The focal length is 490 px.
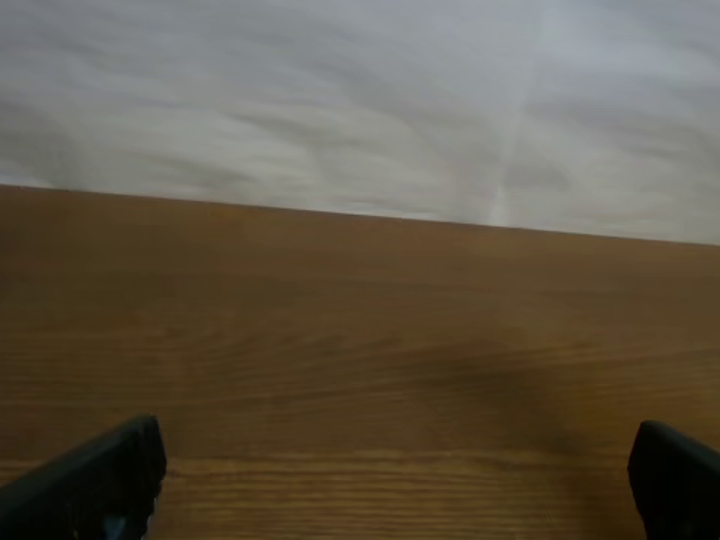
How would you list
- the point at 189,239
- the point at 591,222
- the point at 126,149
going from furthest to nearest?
the point at 591,222 > the point at 126,149 > the point at 189,239

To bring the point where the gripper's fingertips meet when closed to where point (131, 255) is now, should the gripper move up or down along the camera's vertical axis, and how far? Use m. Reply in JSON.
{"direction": "up", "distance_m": 0.050}

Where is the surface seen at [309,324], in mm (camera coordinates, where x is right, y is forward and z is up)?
(-43, 427, -48)

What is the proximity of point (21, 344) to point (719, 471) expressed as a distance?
0.42 m

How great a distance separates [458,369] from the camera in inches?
15.61

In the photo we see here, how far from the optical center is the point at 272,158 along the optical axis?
609 mm

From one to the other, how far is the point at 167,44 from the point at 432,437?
0.49 metres

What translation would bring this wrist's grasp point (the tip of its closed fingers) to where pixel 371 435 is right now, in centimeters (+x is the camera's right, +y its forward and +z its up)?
(0.2, 22.9, -7.5)

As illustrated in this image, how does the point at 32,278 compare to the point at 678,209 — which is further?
the point at 678,209

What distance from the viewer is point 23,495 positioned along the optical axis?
0.229ft

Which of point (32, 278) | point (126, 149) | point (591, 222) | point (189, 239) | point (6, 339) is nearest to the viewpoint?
point (6, 339)

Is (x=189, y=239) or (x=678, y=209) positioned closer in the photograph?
(x=189, y=239)

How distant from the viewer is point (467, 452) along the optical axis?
1.056 ft

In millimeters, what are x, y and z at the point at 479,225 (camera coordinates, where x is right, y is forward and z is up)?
(168, 669, 62)

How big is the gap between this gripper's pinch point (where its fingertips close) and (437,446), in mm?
246

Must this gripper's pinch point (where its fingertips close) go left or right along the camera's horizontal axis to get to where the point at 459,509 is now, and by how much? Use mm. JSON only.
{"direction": "right", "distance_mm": 53}

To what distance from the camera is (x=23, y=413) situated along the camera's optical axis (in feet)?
1.03

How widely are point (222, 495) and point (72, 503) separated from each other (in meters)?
0.22

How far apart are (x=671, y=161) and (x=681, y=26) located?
17.5 cm

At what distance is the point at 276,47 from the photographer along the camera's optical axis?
546mm

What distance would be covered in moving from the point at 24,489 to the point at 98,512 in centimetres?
1.8

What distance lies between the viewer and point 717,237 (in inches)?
28.39

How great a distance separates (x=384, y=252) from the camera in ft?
1.85

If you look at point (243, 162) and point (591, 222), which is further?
point (591, 222)

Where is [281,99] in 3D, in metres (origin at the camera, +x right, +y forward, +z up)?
(-0.090, 0.575, 0.199)

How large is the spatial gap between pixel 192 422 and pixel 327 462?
93 mm

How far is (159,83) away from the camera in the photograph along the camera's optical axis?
55.4 cm
